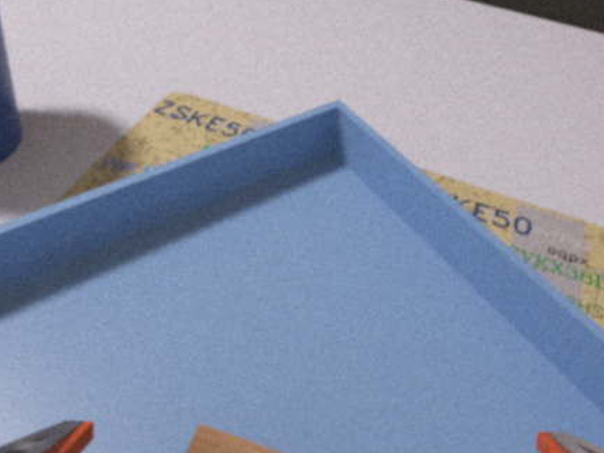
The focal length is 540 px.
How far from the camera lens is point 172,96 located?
32.9 centimetres

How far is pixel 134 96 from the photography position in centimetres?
32.7

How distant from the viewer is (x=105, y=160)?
28.9 centimetres

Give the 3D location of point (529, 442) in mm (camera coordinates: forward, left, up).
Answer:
(203, -85, -80)

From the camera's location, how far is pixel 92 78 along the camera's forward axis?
1.100ft

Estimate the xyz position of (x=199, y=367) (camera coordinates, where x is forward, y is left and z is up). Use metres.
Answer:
(0.213, 0.040, -0.055)

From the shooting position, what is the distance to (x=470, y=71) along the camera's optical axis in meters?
0.37

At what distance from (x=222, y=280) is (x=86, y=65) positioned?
192 mm

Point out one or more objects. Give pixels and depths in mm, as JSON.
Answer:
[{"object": "tray", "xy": [263, 342], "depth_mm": 222}]

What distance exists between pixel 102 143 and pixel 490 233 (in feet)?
0.68

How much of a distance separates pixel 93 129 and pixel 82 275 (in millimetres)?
104

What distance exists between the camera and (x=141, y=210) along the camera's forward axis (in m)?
0.25

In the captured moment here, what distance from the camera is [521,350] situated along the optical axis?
22.8 centimetres

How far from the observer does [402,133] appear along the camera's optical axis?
323 millimetres
